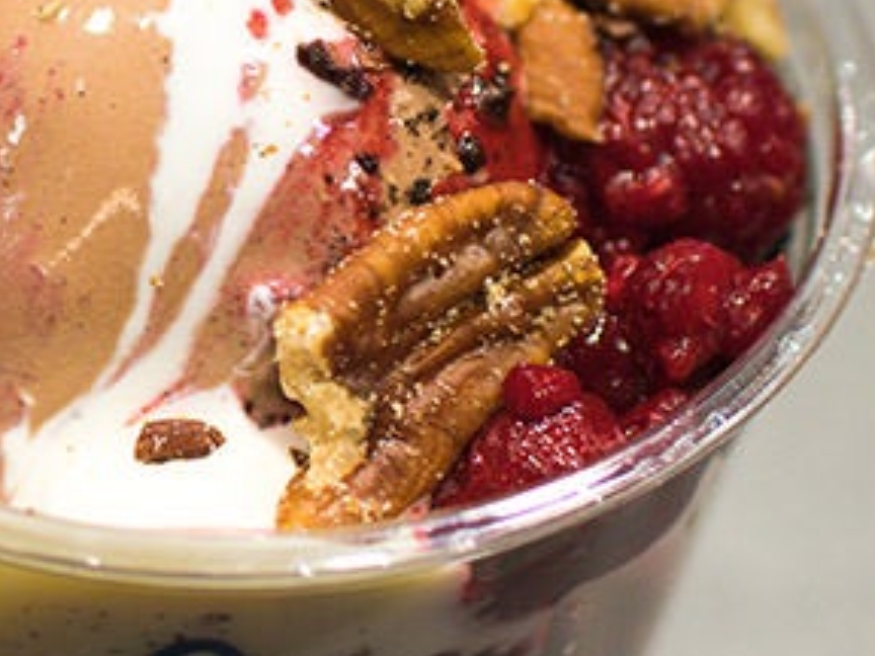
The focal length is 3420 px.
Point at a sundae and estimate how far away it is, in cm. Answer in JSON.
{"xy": [232, 177], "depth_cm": 23.3}
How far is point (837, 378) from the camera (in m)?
0.311
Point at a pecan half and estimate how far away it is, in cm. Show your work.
Pixel: (426, 344)
Edges: (277, 517), (557, 195)
Size in the image = sqrt((557 - 277)**2 + (517 - 195)**2) = 427 px
Physical size ~ 2.9 cm
Depth = focal length * physical size / size in the image = 3420 * 2.9 / 427 = 23.2 cm
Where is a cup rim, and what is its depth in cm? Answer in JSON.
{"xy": [214, 545], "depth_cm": 21.7}
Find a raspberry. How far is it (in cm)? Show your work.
Pixel: (688, 150)
Edges: (551, 168), (803, 135)
Size in the image = sqrt((803 - 551)**2 + (168 - 135)**2) = 254 px
Physical size ~ 1.8 cm
Depth = focal length * physical size / size in the image = 3420 * 1.8 / 254 = 24.2 cm
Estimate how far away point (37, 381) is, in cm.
23.4
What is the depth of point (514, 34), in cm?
25.0
